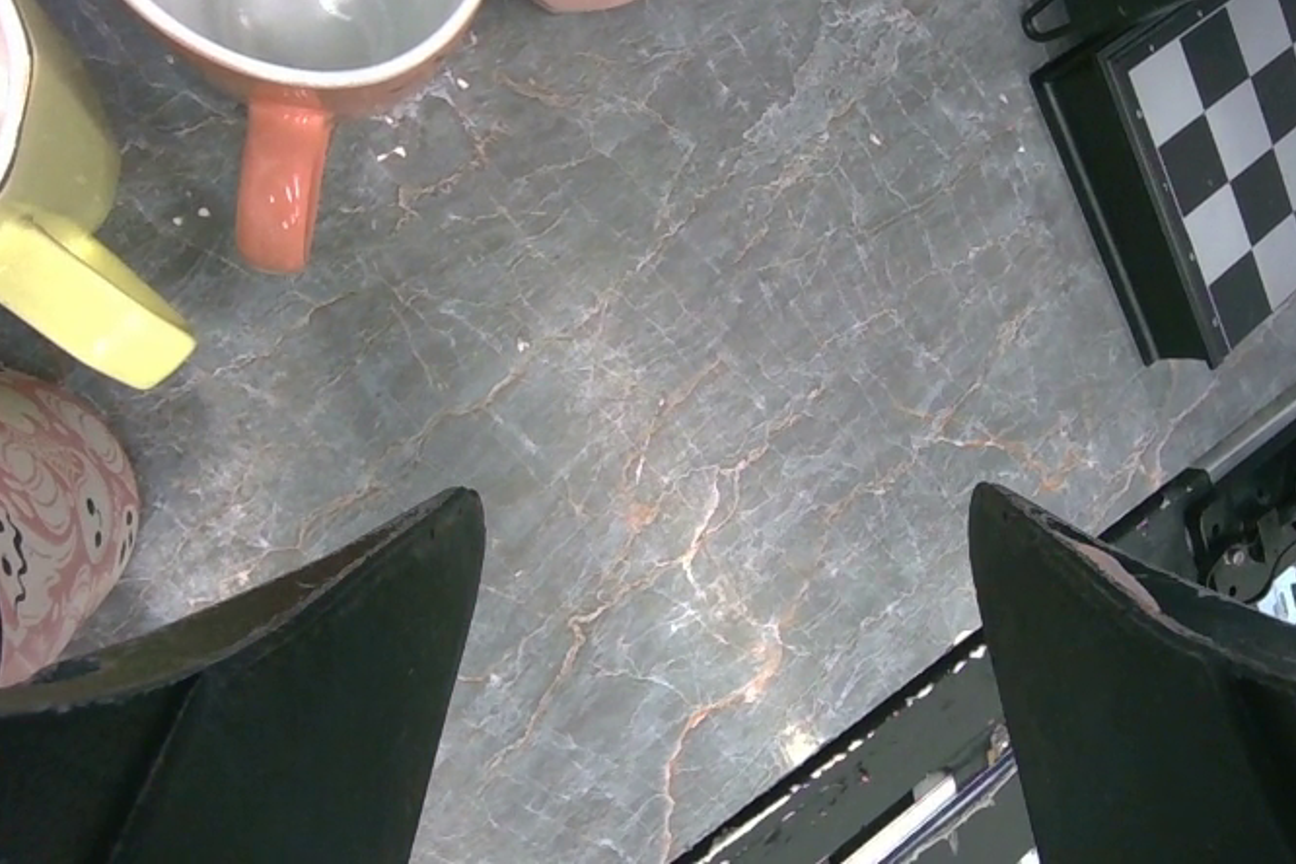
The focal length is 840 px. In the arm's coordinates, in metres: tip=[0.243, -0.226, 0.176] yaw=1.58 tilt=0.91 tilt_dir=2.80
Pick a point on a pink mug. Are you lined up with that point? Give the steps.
Pink mug: pixel (18, 503)
Where the gripper would land if lowered vertically: (536, 434)
Gap right in the image ≈ -0.121 m
Gap up in the image ≈ -0.001 m
Image right, in the arm's axes = (cos(yaw), sin(yaw)) = (cos(1.58), sin(1.58)) = (-0.009, 1.000)
Image up, in the arm's axes = (-sin(yaw), cos(yaw)) = (-1.000, -0.009)
Move = gap right × image right + gap up × image up = -0.121 × (-0.009, 1.000) + (-0.001) × (-1.000, -0.009) = (0.002, -0.121) m
Target = tip + move = (0.243, -0.226) + (0.002, -0.121) = (0.245, -0.347) m
Length of the move = √(0.002² + (-0.121)²) = 0.121 m
Lined up (within 0.02 m)? 0.121 ≥ 0.02, so no
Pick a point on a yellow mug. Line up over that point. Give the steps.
Yellow mug: pixel (6, 154)
Where the gripper would land if lowered vertically: (536, 434)
Gap right in the image ≈ -0.113 m
Gap up in the image ≈ 0.063 m
Image right, in the arm's axes = (cos(yaw), sin(yaw)) = (cos(1.58), sin(1.58)) = (-0.009, 1.000)
Image up, in the arm's axes = (-sin(yaw), cos(yaw)) = (-1.000, -0.009)
Move = gap right × image right + gap up × image up = -0.113 × (-0.009, 1.000) + 0.063 × (-1.000, -0.009) = (-0.062, -0.114) m
Target = tip + move = (0.243, -0.226) + (-0.062, -0.114) = (0.181, -0.340) m
Length of the move = √((-0.062)² + (-0.114)²) = 0.130 m
Lined up before the move (within 0.02 m)? 0.130 ≥ 0.02, so no
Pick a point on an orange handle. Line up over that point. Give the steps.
Orange handle: pixel (287, 139)
Where the gripper would land if lowered vertically: (536, 434)
Gap right in the image ≈ -0.071 m
Gap up in the image ≈ 0.077 m
Image right, in the arm's axes = (cos(yaw), sin(yaw)) = (cos(1.58), sin(1.58)) = (-0.009, 1.000)
Image up, in the arm's axes = (-sin(yaw), cos(yaw)) = (-1.000, -0.009)
Move = gap right × image right + gap up × image up = -0.071 × (-0.009, 1.000) + 0.077 × (-1.000, -0.009) = (-0.076, -0.072) m
Target = tip + move = (0.243, -0.226) + (-0.076, -0.072) = (0.167, -0.298) m
Length of the move = √((-0.076)² + (-0.072)²) = 0.105 m
Lined up before the move (within 0.02 m)? 0.105 ≥ 0.02, so no
